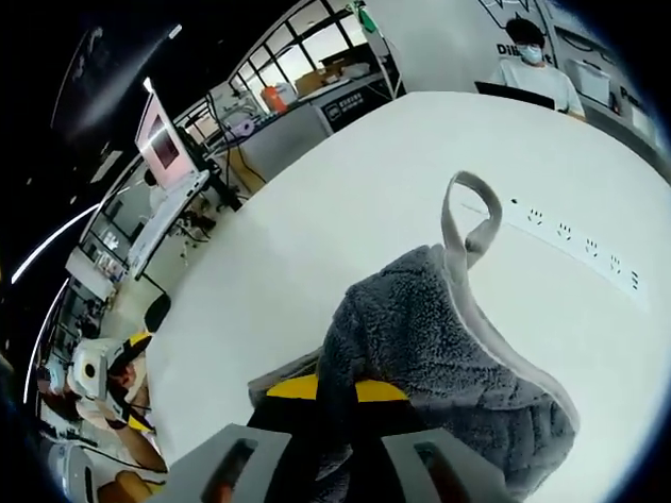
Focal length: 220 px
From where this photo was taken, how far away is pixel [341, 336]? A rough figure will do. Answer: ~0.10 meters
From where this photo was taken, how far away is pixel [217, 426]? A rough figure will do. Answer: ~0.18 meters
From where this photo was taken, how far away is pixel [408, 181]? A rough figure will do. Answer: ~0.30 meters
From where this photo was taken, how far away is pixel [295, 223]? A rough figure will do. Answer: ~0.36 meters
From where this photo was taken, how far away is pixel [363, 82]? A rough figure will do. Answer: ~1.70 meters
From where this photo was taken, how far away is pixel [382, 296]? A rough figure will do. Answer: ~0.10 meters
